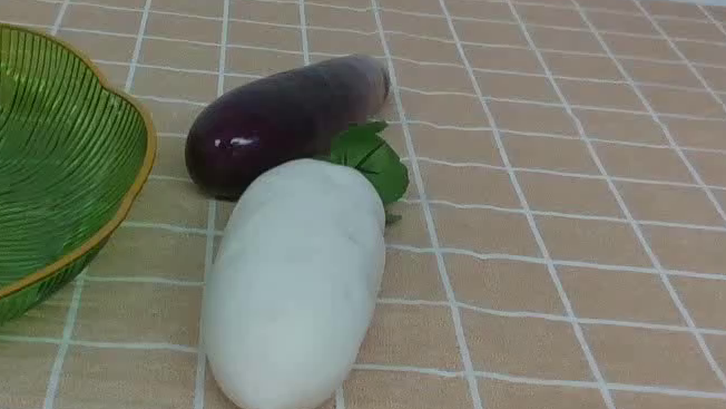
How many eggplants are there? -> Just one
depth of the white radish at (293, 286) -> The white radish at (293, 286) sits 0.319 metres from the camera.
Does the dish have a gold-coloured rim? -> Yes, its edge is gold-coloured.
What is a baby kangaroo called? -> A joey
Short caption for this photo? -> Vegetables on a checked tablecloth
